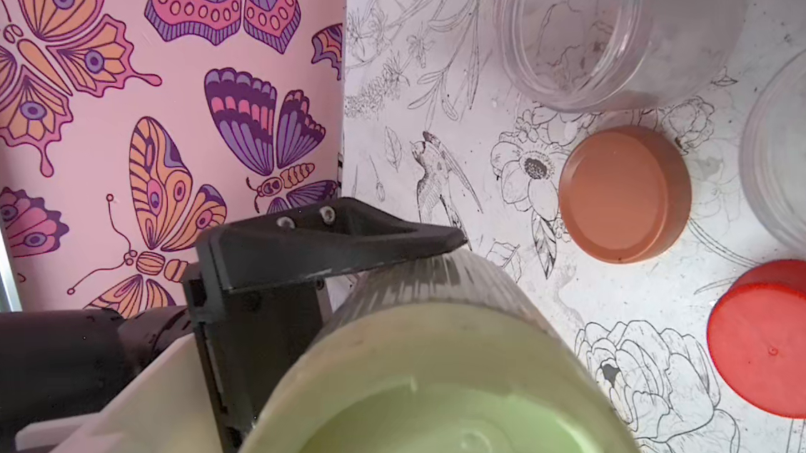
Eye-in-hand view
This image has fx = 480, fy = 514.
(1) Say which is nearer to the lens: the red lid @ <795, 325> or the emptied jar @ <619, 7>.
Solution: The emptied jar.
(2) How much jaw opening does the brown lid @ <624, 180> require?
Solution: 8.2 centimeters.
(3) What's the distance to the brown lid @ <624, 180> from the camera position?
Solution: 30.0 centimeters.
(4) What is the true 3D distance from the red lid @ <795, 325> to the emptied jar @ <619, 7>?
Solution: 16.2 centimeters.
